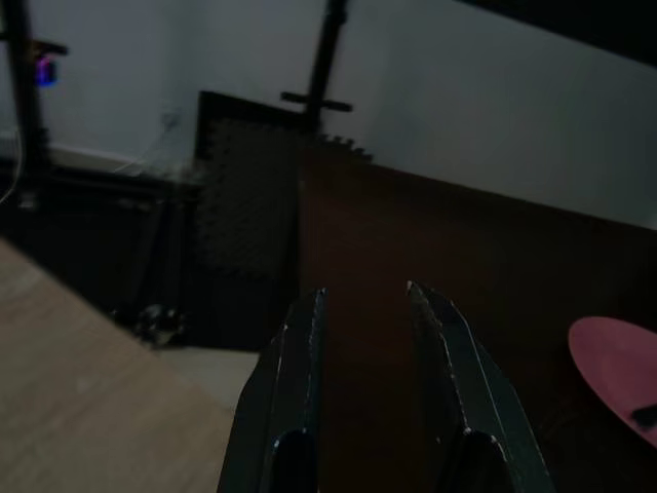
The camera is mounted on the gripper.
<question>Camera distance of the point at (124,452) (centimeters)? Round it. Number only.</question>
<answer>23</answer>
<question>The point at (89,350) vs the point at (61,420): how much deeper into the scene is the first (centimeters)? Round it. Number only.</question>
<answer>5</answer>
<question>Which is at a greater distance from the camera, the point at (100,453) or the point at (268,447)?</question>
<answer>point at (100,453)</answer>
